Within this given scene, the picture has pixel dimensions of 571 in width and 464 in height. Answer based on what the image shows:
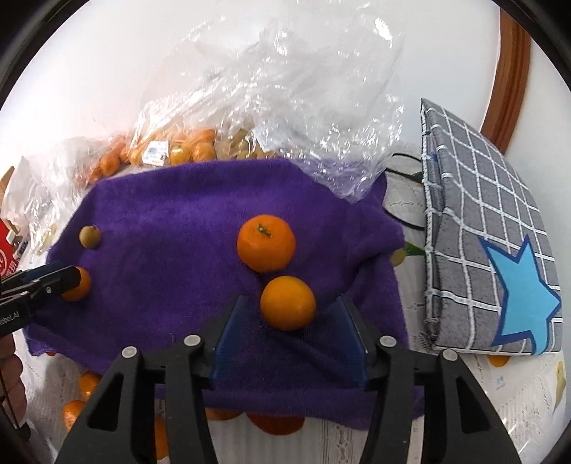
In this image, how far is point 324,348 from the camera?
0.13m

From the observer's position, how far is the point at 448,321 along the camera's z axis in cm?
11.8

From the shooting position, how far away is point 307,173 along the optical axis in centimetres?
19.9

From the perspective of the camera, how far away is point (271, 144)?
24.6 cm

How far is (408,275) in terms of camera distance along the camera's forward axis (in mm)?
169

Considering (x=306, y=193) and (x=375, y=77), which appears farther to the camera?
(x=306, y=193)

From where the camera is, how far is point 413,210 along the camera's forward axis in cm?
21.8

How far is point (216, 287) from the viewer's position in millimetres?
156

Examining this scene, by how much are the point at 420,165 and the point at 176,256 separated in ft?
1.09

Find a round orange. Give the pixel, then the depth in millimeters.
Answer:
(288, 302), 122 millimeters

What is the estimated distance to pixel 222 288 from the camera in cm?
15.5

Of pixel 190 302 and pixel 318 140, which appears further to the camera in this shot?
pixel 318 140

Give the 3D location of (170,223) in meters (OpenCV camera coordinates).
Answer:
(-0.122, -0.020, 0.200)

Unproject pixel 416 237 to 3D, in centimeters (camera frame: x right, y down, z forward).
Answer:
(12.8, -0.5, 19.6)

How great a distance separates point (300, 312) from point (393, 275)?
64 millimetres

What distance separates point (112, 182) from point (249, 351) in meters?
0.26

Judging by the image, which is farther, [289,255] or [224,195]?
[224,195]

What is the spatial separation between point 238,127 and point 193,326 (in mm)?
229
